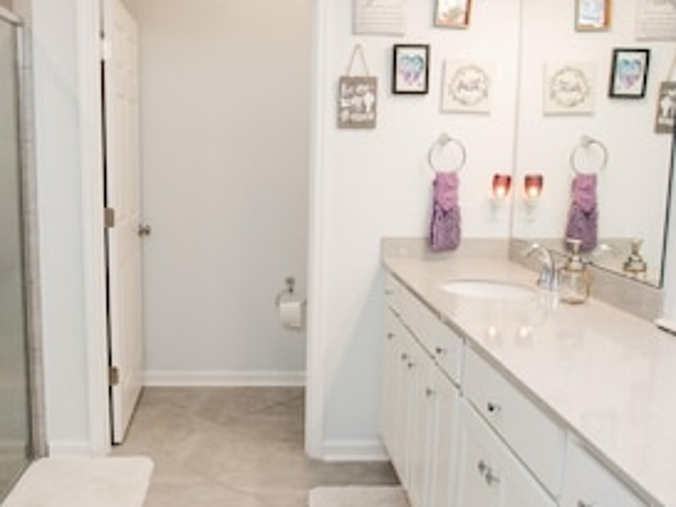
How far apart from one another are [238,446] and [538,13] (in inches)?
87.5

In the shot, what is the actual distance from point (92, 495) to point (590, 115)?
7.46ft

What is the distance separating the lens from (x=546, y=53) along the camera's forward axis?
115 inches

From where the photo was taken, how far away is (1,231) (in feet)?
9.35

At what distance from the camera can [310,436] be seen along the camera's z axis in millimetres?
3340

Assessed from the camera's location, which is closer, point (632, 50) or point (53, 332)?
point (632, 50)

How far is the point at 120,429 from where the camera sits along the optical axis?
3346mm

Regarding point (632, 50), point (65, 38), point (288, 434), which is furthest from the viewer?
point (288, 434)

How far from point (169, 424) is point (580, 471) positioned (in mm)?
2721

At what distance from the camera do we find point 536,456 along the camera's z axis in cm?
149

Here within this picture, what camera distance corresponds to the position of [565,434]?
1362mm

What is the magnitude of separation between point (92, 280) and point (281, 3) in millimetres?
1891

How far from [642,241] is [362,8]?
1.48m

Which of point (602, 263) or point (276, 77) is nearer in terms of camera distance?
point (602, 263)

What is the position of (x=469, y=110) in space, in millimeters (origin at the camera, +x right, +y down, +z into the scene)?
(532, -589, 3207)

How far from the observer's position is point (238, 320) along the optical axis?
14.0 ft

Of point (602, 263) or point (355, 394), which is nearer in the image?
point (602, 263)

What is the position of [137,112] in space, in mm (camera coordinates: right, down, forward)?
(-1052, -729, 3918)

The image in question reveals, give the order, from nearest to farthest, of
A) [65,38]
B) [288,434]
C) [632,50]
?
[632,50] → [65,38] → [288,434]

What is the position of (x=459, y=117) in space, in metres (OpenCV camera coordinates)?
(0.49, -0.56, 3.21)

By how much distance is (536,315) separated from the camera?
7.43ft

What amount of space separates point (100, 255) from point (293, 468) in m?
1.22

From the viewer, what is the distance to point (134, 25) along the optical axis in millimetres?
3772
